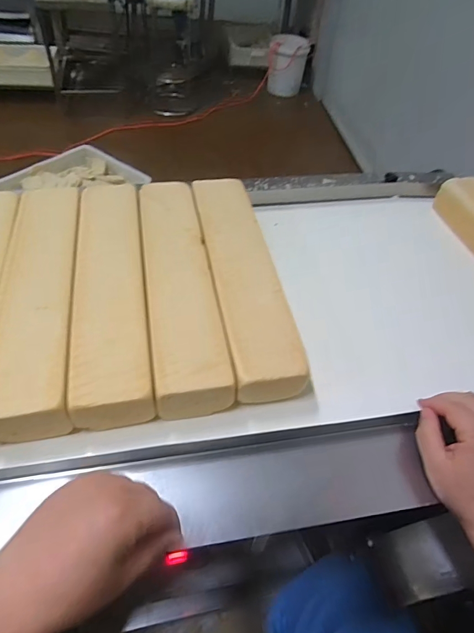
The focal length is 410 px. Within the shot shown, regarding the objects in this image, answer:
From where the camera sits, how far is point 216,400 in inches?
16.12

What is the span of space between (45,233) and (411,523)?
58.8 cm

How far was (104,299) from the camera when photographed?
0.46m

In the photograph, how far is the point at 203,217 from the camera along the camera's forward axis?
0.57 meters

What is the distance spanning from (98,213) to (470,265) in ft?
1.84

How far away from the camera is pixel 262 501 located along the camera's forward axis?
493mm

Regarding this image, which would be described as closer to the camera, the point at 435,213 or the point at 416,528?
the point at 416,528

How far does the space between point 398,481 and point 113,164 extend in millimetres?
1660

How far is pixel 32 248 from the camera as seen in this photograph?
1.645ft

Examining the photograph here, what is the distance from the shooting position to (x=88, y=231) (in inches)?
21.03

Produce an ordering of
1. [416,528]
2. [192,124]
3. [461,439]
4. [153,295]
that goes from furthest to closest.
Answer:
[192,124] → [416,528] → [153,295] → [461,439]

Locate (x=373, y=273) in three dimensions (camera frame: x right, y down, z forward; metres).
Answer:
(0.226, -0.072, 0.680)

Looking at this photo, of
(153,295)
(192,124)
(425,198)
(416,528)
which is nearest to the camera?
(153,295)

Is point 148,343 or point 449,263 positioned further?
point 449,263

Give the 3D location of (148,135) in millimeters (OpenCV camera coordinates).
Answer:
(-552, -1130, 2577)

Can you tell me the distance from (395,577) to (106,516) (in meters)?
0.43

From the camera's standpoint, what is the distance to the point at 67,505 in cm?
25.3

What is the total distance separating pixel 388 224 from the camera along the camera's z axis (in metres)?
0.70

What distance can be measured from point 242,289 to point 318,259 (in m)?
0.24

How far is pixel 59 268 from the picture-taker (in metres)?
0.48

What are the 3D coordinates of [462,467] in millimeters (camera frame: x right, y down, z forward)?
(198, 133, 362)

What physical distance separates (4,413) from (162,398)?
0.448ft

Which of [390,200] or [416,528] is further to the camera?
[390,200]
